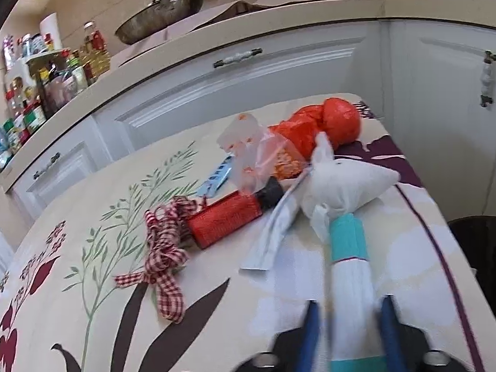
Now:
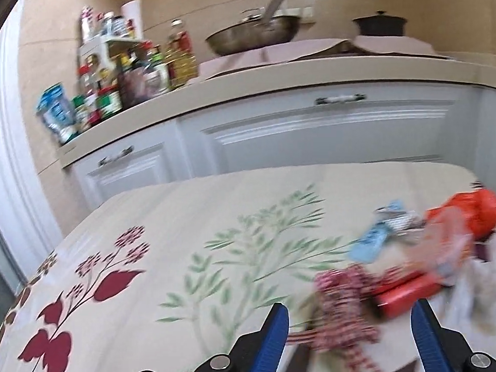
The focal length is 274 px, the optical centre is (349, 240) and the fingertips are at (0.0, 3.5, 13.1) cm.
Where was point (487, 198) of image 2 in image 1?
[333, 105]
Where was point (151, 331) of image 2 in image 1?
[58, 301]
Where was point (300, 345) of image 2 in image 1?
[139, 285]
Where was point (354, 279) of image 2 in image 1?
[172, 210]
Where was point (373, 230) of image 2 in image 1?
[221, 165]
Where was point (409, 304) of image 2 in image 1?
[231, 225]
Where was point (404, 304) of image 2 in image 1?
[221, 226]
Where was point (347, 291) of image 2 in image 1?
[164, 223]
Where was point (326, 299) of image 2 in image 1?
[150, 235]
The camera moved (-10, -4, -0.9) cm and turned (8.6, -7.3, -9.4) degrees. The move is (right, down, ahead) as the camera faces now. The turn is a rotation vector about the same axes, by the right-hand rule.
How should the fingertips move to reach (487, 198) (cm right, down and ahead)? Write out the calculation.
Same point in image 1: (333, 105)
Lens distortion: too large to triangulate
Depth ~ 23.7 cm
Right of the camera ~ 13.2 cm
Down from the camera ~ -4.0 cm
Offset = (right, down, depth) - fingertips = (13.2, -4.0, 23.7) - (0.0, 3.5, 13.1) = (13.2, -7.5, 10.6) cm
If I closed now, would that point be between the fingertips? no
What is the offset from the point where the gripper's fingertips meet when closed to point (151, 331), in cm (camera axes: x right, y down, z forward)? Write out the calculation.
Same point in image 1: (58, 301)
Lens distortion: too large to triangulate
Depth ~ 17.8 cm
Right of the camera ~ -16.7 cm
Down from the camera ~ 7.7 cm
Offset = (right, down, depth) - fingertips = (-16.7, 7.7, 17.8) - (0.0, 3.5, 13.1) = (-16.7, 4.2, 4.7) cm
If I closed now, would that point be between the fingertips? no
